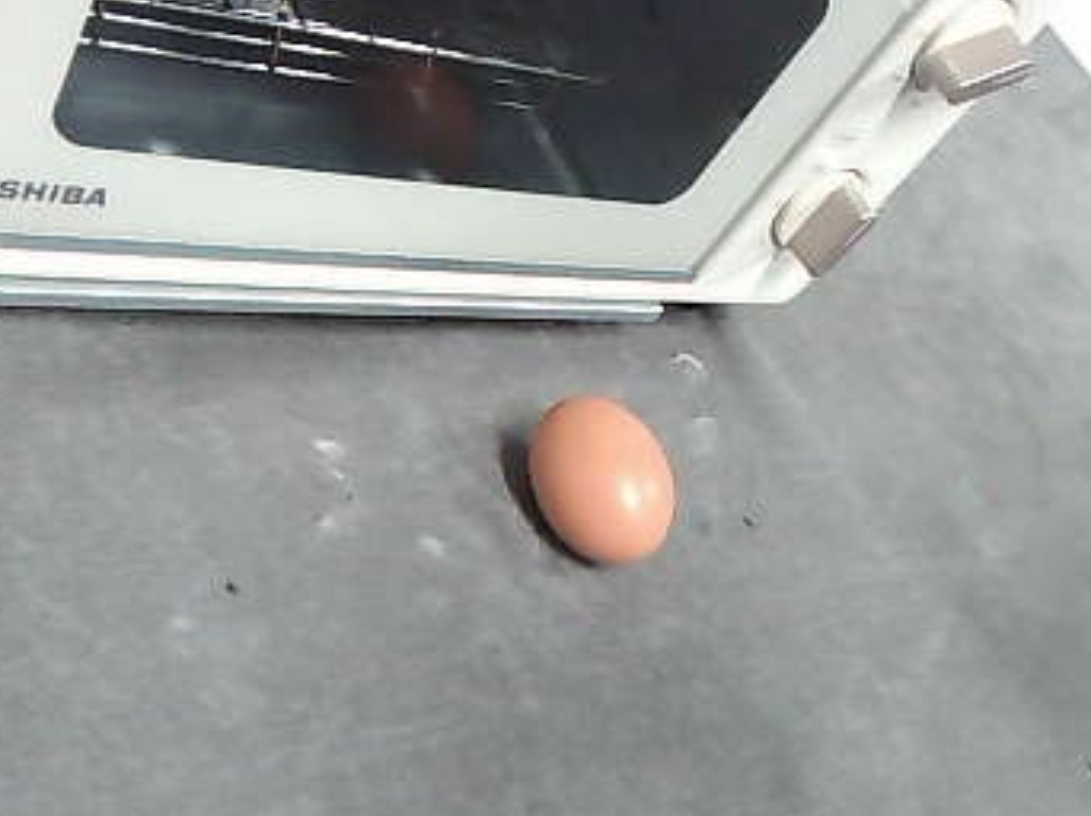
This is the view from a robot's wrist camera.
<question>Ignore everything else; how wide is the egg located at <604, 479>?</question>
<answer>1.9 inches.</answer>
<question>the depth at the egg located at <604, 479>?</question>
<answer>18.1 inches.</answer>
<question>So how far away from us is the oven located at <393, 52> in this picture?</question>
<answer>14.9 inches.</answer>
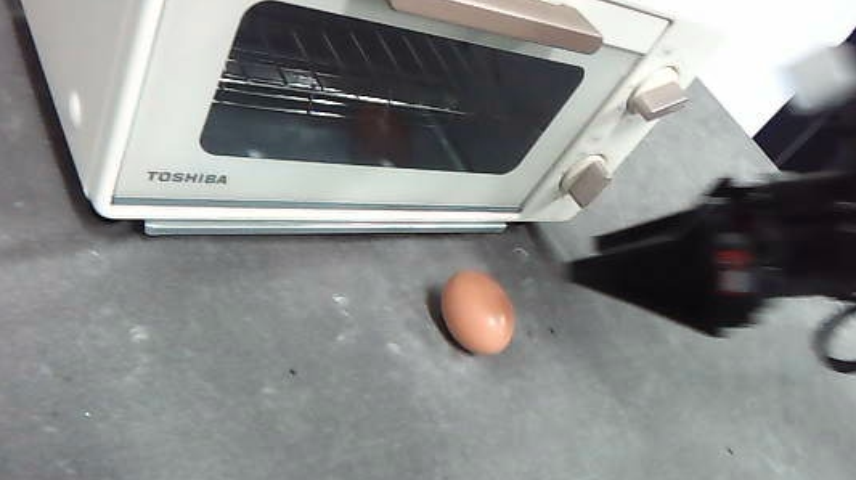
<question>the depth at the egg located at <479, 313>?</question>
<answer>18.2 inches.</answer>
